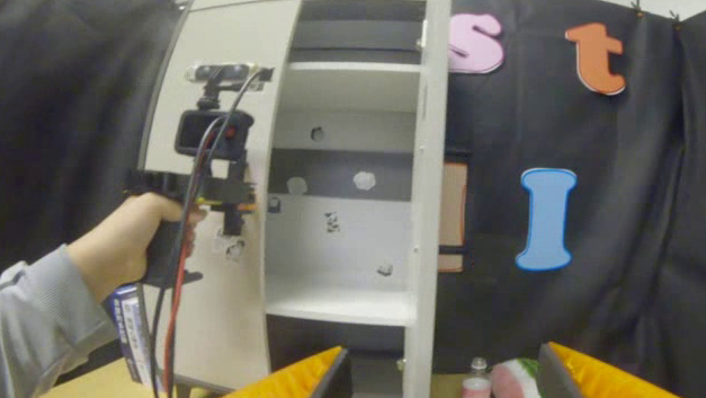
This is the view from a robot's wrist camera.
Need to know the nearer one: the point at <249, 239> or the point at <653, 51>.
point at <249, 239>
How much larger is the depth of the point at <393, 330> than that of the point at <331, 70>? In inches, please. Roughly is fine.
11
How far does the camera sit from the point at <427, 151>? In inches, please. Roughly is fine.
11
